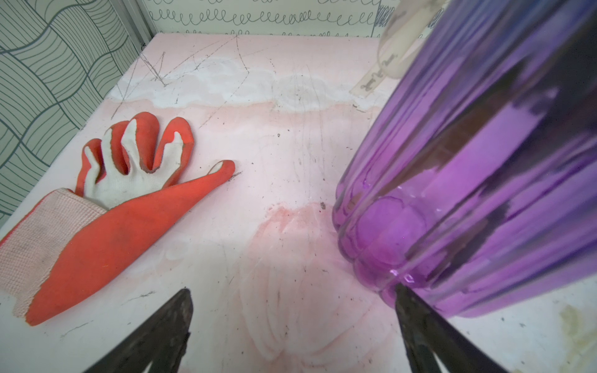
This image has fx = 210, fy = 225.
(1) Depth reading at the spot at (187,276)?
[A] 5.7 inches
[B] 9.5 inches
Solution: A
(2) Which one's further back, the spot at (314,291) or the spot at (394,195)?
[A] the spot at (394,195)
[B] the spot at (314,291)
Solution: B
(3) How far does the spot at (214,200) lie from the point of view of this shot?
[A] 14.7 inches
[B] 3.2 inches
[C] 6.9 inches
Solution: C
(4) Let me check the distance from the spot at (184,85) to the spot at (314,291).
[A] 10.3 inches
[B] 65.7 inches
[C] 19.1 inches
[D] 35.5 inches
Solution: A
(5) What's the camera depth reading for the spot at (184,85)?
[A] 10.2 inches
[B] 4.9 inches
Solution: A
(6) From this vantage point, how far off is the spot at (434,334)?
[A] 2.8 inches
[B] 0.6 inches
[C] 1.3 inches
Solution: A
